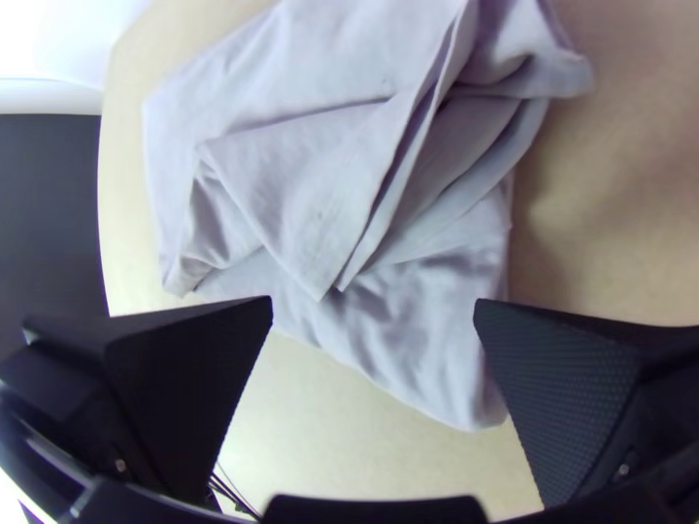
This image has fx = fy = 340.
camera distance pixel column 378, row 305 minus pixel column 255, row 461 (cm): -16
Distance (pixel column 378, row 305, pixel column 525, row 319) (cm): 9
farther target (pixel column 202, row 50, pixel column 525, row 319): pixel column 202, row 50
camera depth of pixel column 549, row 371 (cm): 6
